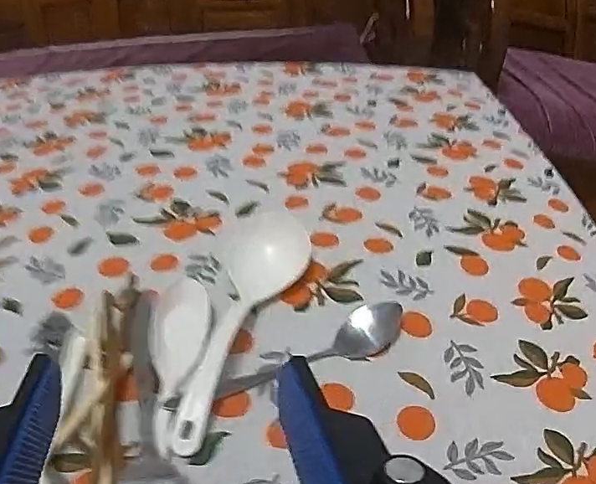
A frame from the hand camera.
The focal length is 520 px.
### Estimate the camera's range to pixel x=388, y=62. Reply in plain English.
The camera is 916 mm from pixel x=388, y=62.

### Estimate the camera's range to pixel x=326, y=18. Reply in plain English.
The camera is 1220 mm from pixel x=326, y=18.

### Estimate the camera's range to pixel x=431, y=363. Reply in plain English.
The camera is 286 mm from pixel x=431, y=363.

### Estimate the camera's range to pixel x=580, y=133. Reply in plain English.
The camera is 784 mm from pixel x=580, y=133.

### Estimate the camera's range to pixel x=446, y=136. Reply in plain English.
The camera is 521 mm from pixel x=446, y=136.

### Estimate the camera's range to pixel x=346, y=243. Reply in plain English.
The camera is 371 mm from pixel x=346, y=243.

### From the camera, how far is pixel x=277, y=321? Reply in plain English.
I'd estimate 308 mm.

### need distance pixel x=431, y=363 to pixel x=446, y=136
Reply in plain English.
Just about 304 mm.

